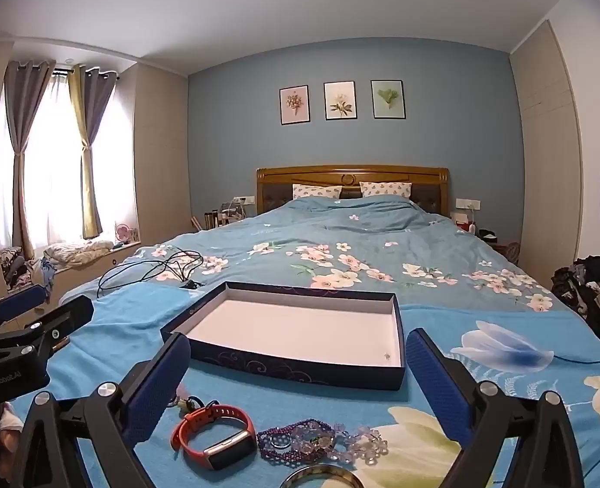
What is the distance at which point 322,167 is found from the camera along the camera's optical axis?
7.796 feet

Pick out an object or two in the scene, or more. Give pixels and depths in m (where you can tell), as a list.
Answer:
- tiny stud (387, 356): 0.291 m
- open dark-blue box (295, 372): 0.255 m
- purple bead bracelet (291, 435)
- red smart band (213, 435)
- black cable (152, 270)
- clear bead bracelet (360, 446)

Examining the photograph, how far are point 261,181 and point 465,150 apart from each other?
1.99 meters

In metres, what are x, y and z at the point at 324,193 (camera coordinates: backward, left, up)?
(-2.243, -0.207, 0.428)

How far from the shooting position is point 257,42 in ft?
6.88

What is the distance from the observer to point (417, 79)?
1.95 metres

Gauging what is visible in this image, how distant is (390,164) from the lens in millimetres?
2234

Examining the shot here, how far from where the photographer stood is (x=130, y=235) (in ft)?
7.45

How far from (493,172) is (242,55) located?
280.9 centimetres

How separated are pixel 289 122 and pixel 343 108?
53.9 cm

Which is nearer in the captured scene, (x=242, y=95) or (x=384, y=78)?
(x=384, y=78)

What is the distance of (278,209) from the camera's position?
210.1 cm

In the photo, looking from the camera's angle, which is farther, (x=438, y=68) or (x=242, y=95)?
(x=242, y=95)

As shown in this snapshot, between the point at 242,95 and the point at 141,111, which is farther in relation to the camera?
the point at 242,95

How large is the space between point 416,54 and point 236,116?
1.96 metres

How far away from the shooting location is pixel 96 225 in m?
2.00

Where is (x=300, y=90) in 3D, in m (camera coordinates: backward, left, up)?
(-2.317, -0.013, 1.513)

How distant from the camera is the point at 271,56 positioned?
2303 mm
